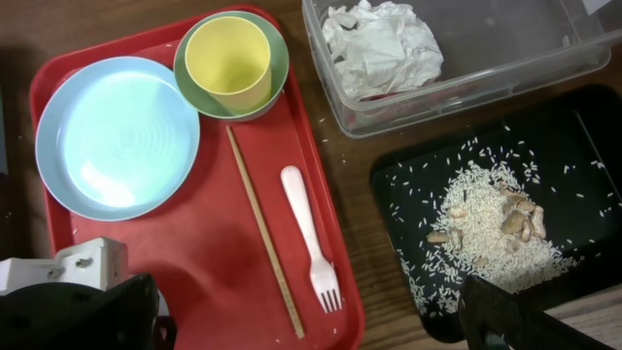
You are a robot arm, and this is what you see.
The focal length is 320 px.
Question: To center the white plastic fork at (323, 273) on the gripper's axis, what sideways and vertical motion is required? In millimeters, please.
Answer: Go 14 mm right and 154 mm down.

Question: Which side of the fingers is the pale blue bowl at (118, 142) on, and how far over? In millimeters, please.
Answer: About 219 mm left, I think.

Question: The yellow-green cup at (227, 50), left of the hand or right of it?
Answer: I'm going with left.

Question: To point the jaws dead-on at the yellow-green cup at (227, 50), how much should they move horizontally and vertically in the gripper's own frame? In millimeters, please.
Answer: You'd move 77 mm left and 55 mm up.

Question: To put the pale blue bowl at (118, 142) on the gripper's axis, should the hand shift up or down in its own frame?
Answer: Move down.

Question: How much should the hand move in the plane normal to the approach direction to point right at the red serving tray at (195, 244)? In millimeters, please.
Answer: Shift 122 mm left and 139 mm down.

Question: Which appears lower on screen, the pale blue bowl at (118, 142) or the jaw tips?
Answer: In the 2D image, the jaw tips appear lower than the pale blue bowl at (118, 142).

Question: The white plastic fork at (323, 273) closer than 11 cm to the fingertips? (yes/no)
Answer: no

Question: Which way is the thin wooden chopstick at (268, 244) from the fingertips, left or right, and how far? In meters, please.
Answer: I'd say 0.043 m left.

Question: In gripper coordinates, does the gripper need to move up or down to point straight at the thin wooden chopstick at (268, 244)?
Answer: It's down.

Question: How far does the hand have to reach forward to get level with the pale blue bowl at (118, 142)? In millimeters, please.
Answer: Close to 267 mm.

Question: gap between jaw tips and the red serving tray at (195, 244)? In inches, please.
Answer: My estimate: 10.9 in.

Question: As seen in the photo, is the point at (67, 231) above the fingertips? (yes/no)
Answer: Yes.

